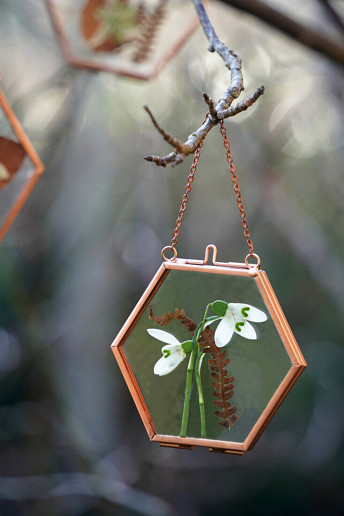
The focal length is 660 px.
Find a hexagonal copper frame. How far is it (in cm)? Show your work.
Position in the image: (277, 321)
Endpoints: (211, 450), (213, 246)
Apparent size = sqrt((213 - 211)**2 + (450 - 246)**2) = 204 px
Actual size ~ 11.6 cm
Distance = focal length * actual size / apparent size = 660 * 11.6 / 204 = 37.5 cm
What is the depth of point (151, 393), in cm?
39.2
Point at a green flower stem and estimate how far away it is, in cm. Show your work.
Position in the image: (190, 374)
Endpoints: (180, 436), (210, 303)
Apparent size = sqrt((210 - 180)**2 + (436 - 303)**2) = 136 px
Actual size ~ 8.0 cm
Distance = focal length * actual size / apparent size = 660 * 8.0 / 136 = 38.8 cm
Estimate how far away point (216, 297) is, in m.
0.378
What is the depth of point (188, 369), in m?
0.386
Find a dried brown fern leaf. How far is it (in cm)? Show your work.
Position in the image: (220, 379)
Endpoints: (207, 328), (230, 427)
Apparent size = sqrt((230 - 207)**2 + (427 - 328)**2) = 102 px
Actual size ~ 5.8 cm
Distance = focal length * actual size / apparent size = 660 * 5.8 / 102 = 37.5 cm
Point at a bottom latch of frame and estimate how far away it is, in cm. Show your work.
Position in the image: (226, 451)
Endpoints: (209, 449), (243, 453)
Apparent size = sqrt((243 - 209)**2 + (453 - 449)**2) = 34 px
Actual size ~ 2.0 cm
Distance = focal length * actual size / apparent size = 660 * 2.0 / 34 = 38.8 cm
